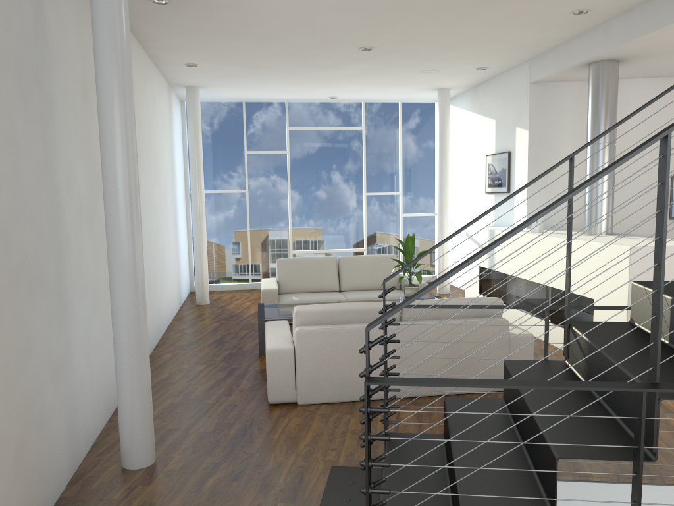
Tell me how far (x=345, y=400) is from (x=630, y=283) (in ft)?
6.28

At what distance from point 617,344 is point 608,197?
119 inches

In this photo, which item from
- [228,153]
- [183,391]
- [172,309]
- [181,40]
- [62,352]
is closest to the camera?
[62,352]

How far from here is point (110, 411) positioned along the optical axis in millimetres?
3237

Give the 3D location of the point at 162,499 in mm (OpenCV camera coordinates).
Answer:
(-698, 924, 2332)

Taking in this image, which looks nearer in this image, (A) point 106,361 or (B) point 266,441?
(B) point 266,441

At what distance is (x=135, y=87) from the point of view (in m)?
4.35

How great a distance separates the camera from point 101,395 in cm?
306

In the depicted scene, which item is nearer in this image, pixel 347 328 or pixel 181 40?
pixel 347 328

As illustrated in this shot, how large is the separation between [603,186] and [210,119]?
4799 mm

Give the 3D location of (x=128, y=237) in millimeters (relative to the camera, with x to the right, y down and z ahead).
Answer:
(-886, -131, 2482)

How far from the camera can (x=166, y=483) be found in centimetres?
246

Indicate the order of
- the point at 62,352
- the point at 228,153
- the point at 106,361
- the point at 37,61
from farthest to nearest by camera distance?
the point at 228,153
the point at 106,361
the point at 62,352
the point at 37,61

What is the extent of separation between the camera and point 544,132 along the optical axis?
5.46m

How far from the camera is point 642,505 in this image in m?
2.43

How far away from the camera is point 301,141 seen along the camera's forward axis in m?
7.61

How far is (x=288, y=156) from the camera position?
757 centimetres

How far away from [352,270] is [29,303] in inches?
162

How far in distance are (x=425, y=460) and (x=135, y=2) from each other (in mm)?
3171

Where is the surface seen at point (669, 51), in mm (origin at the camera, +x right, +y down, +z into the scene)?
(2451, -1594, 4299)

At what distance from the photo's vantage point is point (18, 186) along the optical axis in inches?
81.4

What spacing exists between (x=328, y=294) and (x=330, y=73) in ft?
7.21

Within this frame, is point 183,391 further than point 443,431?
Yes
